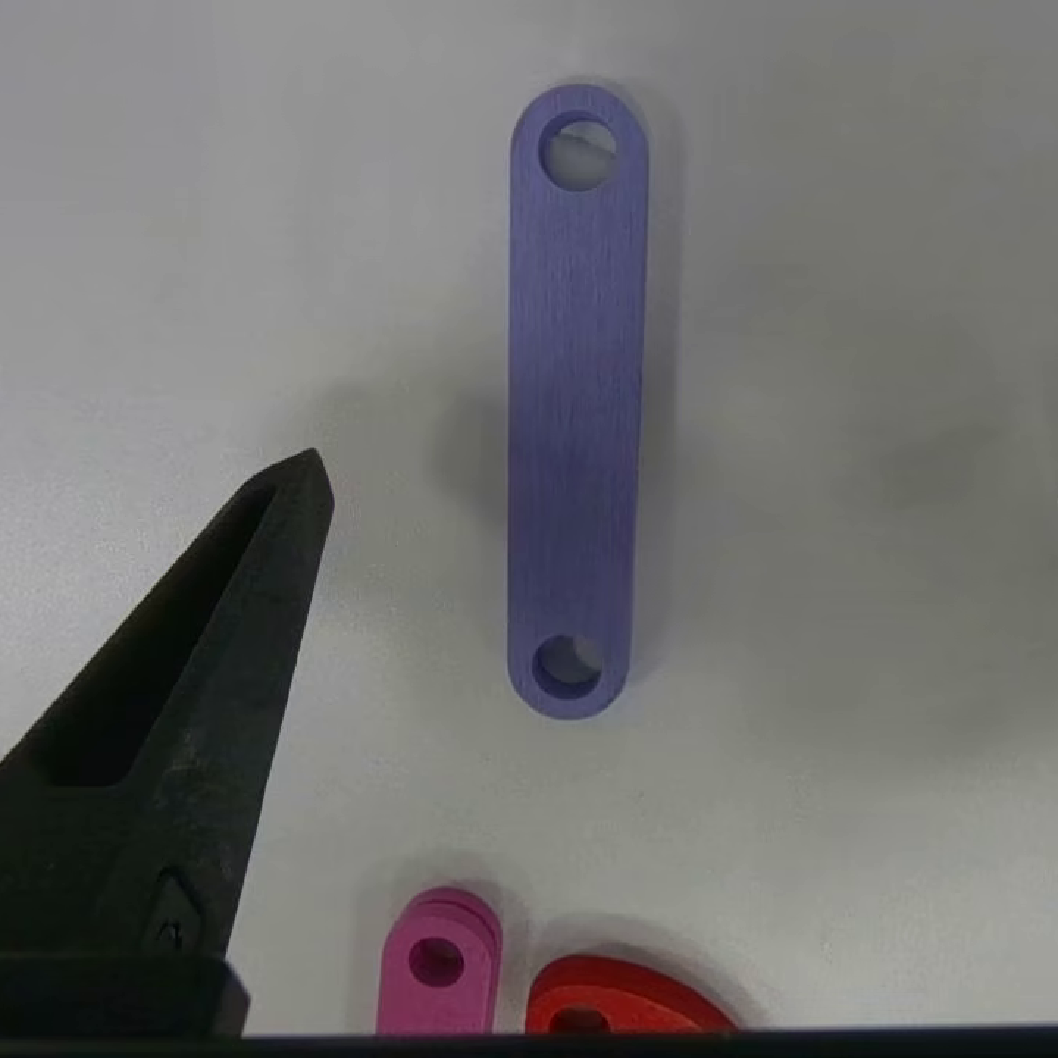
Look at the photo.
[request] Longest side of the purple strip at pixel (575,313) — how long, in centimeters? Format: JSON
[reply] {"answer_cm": 8.8}
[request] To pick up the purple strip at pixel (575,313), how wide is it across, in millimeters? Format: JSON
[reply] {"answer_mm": 18}
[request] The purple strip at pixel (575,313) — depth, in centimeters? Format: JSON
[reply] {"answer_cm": 13.0}
